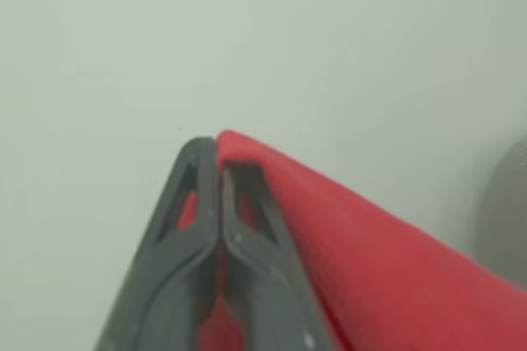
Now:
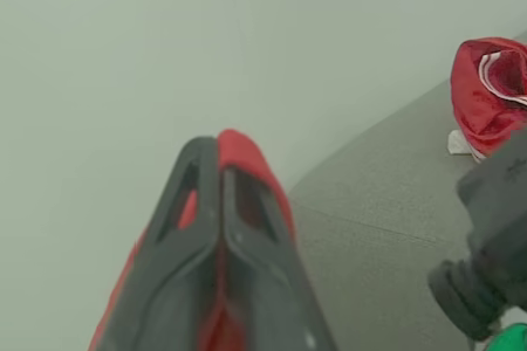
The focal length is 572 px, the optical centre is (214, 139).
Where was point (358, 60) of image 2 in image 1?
out of view
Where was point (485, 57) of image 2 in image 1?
out of view
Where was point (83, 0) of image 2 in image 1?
out of view
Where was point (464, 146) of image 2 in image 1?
out of view
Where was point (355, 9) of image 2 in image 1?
out of view
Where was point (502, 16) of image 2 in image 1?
out of view
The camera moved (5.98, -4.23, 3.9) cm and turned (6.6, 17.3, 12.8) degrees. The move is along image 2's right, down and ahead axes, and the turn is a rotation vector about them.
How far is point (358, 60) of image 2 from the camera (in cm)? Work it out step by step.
Match in image 1: out of view, so can't triangulate
Depth by eye ≈ 88.4 cm
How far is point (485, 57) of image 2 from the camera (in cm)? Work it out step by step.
Match in image 1: out of view, so can't triangulate
Depth by eye ≈ 58.8 cm
